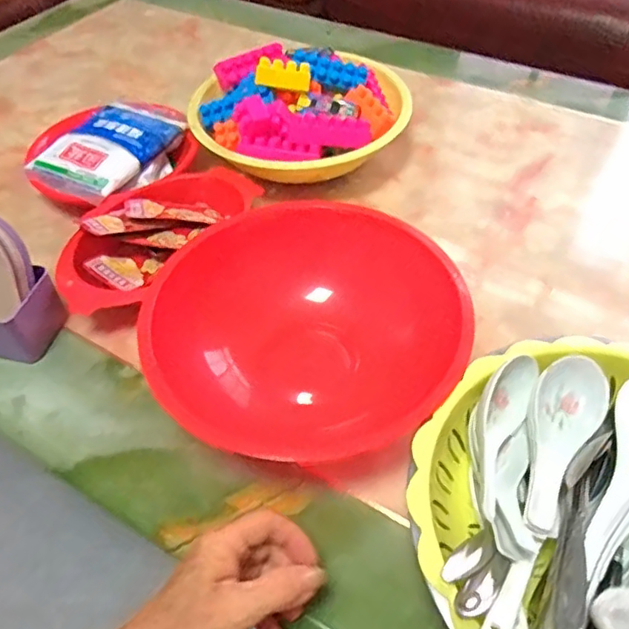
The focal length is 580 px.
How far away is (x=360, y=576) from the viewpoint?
0.395m

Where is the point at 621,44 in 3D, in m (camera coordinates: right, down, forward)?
(0.585, -0.516, 1.110)

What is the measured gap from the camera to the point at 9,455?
100.1 cm

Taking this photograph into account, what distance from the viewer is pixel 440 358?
0.420 metres

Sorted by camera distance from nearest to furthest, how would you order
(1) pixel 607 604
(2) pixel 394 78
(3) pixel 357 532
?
(1) pixel 607 604
(3) pixel 357 532
(2) pixel 394 78

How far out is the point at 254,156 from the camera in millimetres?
638

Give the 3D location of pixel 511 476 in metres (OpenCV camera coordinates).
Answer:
(0.133, 0.109, 0.391)

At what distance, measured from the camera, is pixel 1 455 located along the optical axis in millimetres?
1002

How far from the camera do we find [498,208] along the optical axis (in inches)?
25.08

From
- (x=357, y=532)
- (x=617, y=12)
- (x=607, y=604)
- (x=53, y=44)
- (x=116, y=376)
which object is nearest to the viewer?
(x=607, y=604)

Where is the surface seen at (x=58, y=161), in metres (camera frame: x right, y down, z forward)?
(-0.282, -0.169, 0.642)

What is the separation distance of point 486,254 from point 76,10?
89.3cm

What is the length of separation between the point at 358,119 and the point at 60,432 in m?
0.431

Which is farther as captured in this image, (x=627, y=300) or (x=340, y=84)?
(x=340, y=84)

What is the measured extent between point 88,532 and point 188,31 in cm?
84.8

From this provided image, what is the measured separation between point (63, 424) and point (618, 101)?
2.515 ft

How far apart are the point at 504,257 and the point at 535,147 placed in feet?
0.655

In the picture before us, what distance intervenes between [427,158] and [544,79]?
25.4 centimetres

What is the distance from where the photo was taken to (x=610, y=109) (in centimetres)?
76.5

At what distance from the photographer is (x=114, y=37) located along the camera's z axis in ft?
3.070

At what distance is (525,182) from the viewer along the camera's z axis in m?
0.666

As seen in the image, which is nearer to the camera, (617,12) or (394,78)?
(394,78)

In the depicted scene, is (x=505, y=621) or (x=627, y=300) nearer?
(x=505, y=621)
